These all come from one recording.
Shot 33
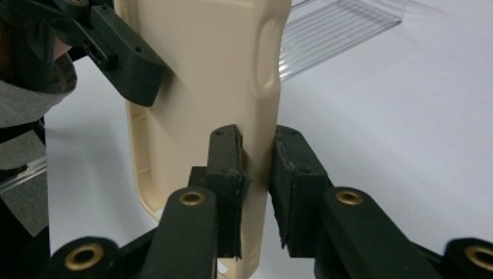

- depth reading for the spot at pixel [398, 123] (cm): 25.2
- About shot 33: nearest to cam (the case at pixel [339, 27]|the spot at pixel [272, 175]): spot at pixel [272, 175]
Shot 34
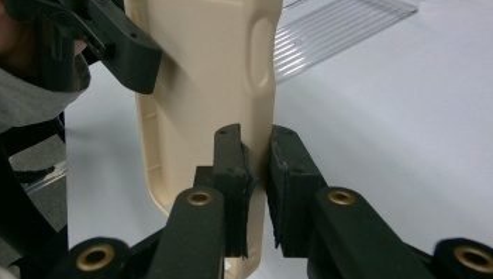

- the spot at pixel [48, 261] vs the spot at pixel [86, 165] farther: spot at pixel [48, 261]
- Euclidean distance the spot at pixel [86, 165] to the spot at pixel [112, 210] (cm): 7.6
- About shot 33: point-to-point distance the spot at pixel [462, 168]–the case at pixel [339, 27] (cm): 20.8
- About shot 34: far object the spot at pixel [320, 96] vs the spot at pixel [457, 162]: spot at pixel [320, 96]
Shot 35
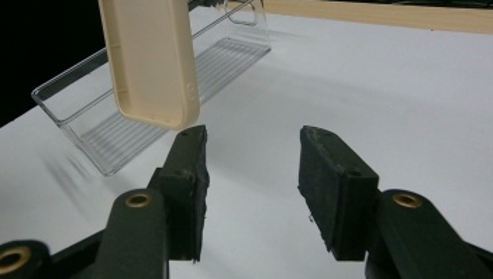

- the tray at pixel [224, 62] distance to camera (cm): 38.5
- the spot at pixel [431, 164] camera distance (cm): 21.8
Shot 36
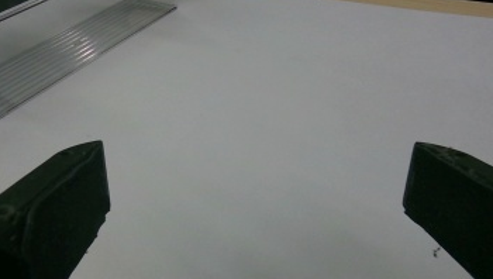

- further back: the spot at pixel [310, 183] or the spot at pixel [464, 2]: spot at pixel [464, 2]
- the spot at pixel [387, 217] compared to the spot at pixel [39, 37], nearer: spot at pixel [387, 217]
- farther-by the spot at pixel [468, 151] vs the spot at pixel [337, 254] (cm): 3.8
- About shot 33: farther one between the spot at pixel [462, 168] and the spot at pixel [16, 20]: spot at pixel [462, 168]
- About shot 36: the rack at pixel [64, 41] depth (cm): 34.2
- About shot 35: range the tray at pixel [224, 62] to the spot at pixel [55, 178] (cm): 23.2
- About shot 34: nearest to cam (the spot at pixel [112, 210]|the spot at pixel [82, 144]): spot at pixel [112, 210]
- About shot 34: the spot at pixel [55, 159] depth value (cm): 156.8
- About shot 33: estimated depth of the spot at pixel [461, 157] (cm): 22.2
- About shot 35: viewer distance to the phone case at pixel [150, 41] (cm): 20.0
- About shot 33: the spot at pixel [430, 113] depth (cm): 25.3
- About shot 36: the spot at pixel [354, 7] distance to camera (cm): 34.5
